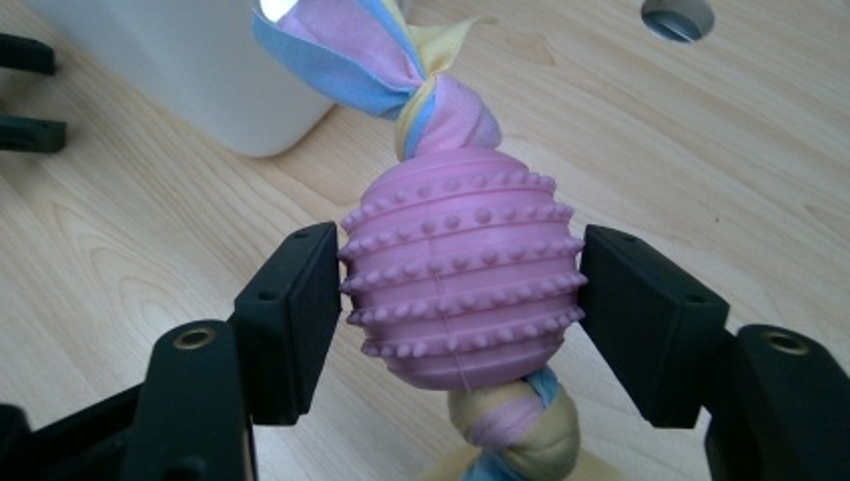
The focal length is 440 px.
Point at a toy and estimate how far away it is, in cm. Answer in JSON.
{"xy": [458, 253], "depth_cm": 7.8}
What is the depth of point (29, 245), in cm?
26.8
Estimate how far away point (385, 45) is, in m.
0.094
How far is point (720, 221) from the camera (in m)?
0.248
